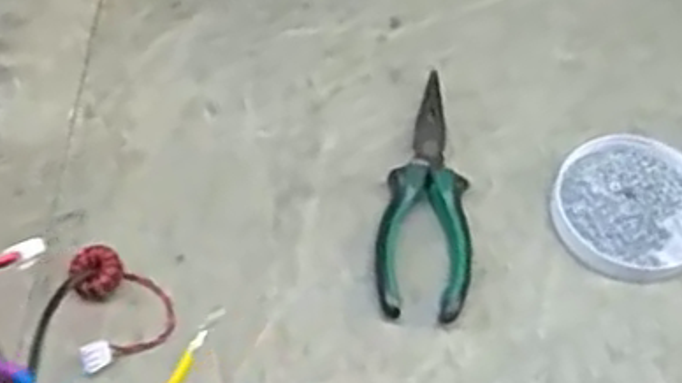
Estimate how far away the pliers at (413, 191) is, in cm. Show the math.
Edge pixels: (438, 76), (438, 322)
Actual size across the view ≈ 14.0 cm
Size in pixels = 322 - 76 = 246 px
Focal length ≈ 980 px
Depth = focal length * actual size / size in pixels = 980 * 14.0 / 246 = 55.8 cm
